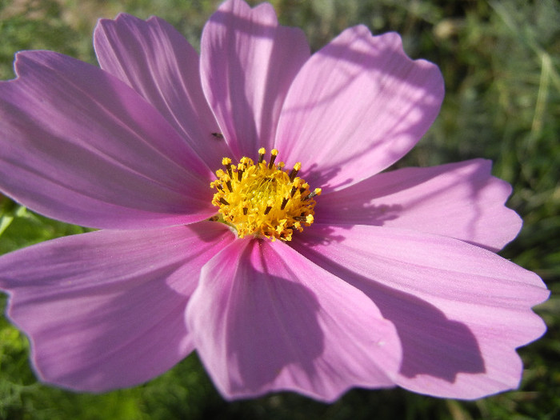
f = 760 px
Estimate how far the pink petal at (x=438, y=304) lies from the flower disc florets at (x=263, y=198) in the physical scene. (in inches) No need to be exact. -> 1
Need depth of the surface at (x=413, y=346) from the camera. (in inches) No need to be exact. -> 4
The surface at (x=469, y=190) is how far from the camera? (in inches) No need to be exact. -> 4
